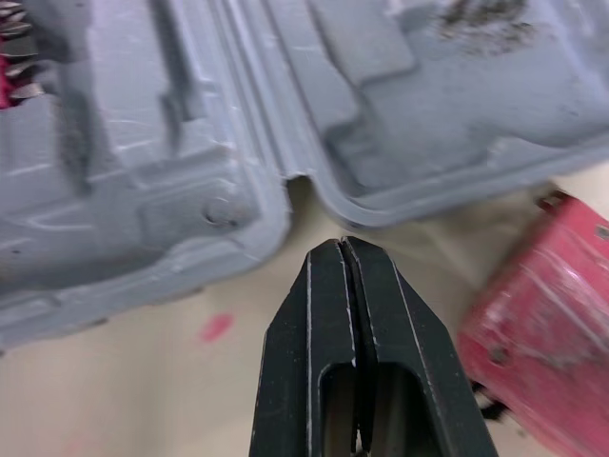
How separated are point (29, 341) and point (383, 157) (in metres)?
0.10

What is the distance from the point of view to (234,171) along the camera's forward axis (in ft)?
0.38

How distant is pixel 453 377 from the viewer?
5.8 cm

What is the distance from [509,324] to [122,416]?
0.11 metres

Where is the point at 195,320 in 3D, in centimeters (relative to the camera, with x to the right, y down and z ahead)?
(-3.1, 2.6, 10.9)

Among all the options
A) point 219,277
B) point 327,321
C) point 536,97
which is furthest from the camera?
point 536,97

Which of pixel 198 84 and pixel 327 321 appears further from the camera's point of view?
pixel 198 84

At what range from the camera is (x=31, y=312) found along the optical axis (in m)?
0.08

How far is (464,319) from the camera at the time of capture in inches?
4.33

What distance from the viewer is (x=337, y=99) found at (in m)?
0.11

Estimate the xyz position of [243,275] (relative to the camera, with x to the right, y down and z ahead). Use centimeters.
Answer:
(-1.8, 1.3, 11.2)

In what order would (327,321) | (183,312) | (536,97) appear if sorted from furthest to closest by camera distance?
(536,97), (183,312), (327,321)

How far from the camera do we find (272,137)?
10.2 cm

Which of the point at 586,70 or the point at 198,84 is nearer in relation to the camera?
the point at 198,84

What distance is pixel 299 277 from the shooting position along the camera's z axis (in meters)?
0.08

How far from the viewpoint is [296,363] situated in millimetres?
59

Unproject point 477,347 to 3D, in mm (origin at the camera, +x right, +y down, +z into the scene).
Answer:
(44, 30, 94)

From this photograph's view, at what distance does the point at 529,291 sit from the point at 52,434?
0.13m

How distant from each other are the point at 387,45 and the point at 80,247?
11.4cm

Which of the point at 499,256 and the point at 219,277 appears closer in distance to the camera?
the point at 219,277

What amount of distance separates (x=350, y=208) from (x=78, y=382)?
3.50 inches

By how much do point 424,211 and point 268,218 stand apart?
4.0 cm

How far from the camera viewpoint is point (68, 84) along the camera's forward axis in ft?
0.39
